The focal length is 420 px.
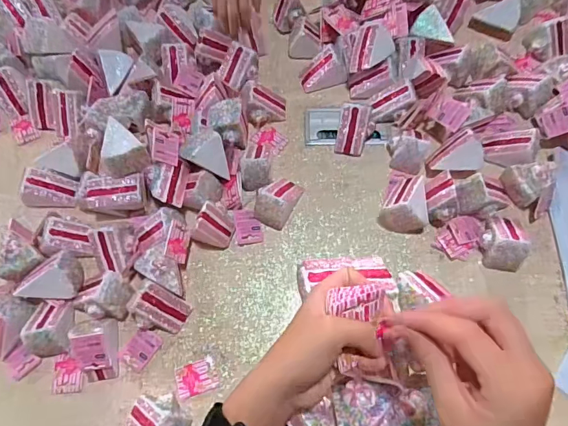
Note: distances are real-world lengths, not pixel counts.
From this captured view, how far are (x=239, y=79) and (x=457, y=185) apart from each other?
17.01 inches

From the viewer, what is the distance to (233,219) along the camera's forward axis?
709 millimetres

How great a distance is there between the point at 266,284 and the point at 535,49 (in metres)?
0.668

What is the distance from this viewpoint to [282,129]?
0.793 meters

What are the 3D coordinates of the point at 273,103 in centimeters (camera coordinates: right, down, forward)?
(-2.0, -20.3, 78.1)

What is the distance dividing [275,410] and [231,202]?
17.90 inches

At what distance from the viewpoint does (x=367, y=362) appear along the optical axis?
1.063 feet

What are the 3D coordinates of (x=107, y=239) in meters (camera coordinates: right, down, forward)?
(-0.275, 0.041, 0.657)

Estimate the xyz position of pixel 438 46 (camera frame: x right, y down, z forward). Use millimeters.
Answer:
(294, -316, 800)

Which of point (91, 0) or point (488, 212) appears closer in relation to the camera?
point (488, 212)

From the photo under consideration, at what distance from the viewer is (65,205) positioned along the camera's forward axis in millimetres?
727

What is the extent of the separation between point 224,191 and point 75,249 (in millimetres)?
252

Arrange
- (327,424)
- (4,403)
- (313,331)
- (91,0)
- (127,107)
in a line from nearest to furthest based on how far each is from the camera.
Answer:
(313,331) → (327,424) → (4,403) → (127,107) → (91,0)

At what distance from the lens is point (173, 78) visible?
0.803m

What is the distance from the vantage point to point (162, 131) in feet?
2.250

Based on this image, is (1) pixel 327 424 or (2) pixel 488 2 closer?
(1) pixel 327 424

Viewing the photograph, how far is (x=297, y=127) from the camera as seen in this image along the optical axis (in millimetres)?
792

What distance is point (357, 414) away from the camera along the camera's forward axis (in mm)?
352

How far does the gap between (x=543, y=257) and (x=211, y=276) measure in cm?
53.6

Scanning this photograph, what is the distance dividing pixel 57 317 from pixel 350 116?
56.2 cm

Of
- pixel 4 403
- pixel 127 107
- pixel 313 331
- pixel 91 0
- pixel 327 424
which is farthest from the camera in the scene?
pixel 91 0

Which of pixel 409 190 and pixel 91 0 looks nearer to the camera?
pixel 409 190

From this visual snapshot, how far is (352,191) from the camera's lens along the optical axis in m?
0.738
